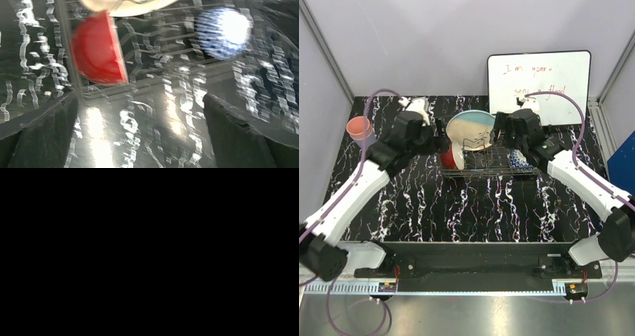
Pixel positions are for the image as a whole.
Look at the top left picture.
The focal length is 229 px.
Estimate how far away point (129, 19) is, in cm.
44.9
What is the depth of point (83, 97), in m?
0.394
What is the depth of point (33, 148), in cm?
8.9
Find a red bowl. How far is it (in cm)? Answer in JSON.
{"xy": [97, 52], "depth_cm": 29.6}
